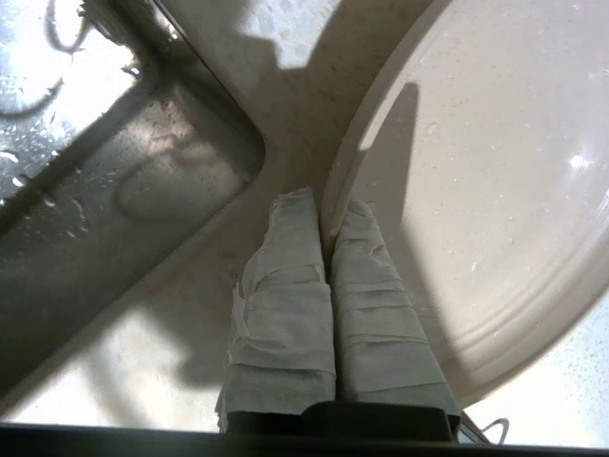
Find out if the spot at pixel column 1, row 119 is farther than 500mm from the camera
no
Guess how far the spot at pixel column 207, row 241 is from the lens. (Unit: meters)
approx. 0.151m
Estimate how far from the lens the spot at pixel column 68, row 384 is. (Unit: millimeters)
approx. 155mm
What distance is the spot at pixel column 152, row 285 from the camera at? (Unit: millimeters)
approx. 152mm
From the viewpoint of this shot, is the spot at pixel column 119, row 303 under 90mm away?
no
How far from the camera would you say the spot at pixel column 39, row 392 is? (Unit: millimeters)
approx. 153mm
